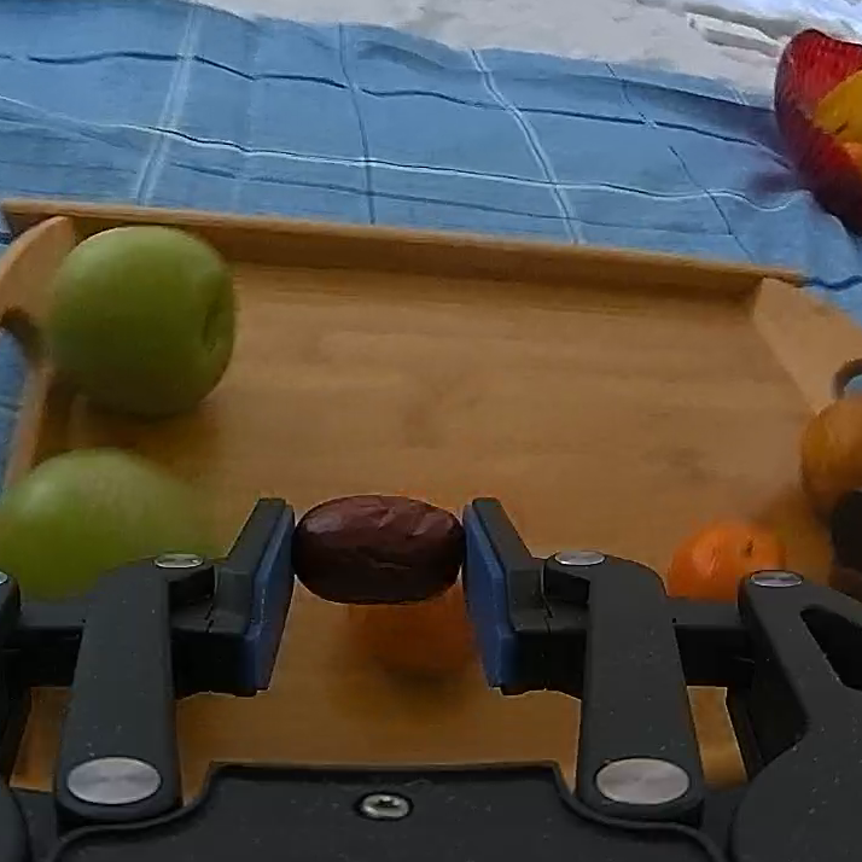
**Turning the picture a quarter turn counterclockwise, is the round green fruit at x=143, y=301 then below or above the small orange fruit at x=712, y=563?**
Below

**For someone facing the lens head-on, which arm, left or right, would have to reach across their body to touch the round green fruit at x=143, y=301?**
Left

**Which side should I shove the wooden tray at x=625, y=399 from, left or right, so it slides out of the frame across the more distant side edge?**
Right

